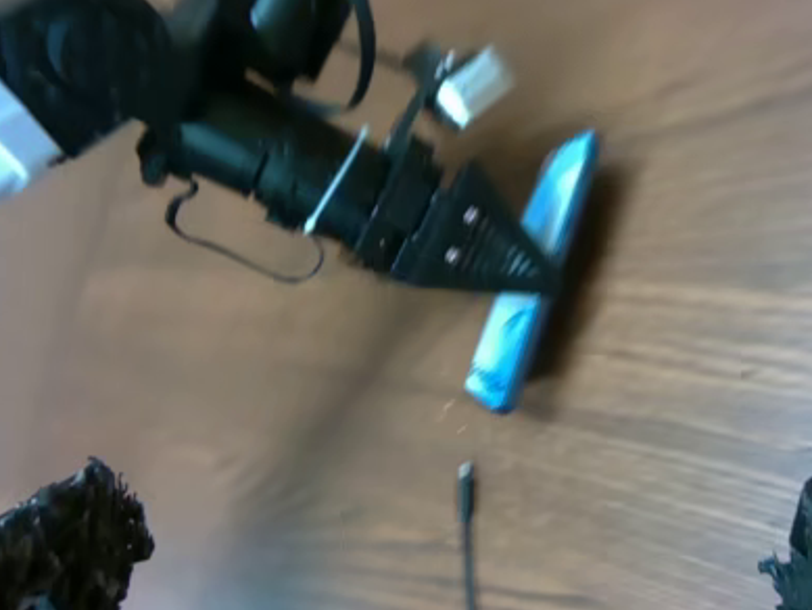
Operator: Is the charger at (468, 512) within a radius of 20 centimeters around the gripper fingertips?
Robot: no
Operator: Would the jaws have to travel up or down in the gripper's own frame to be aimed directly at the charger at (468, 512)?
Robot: down
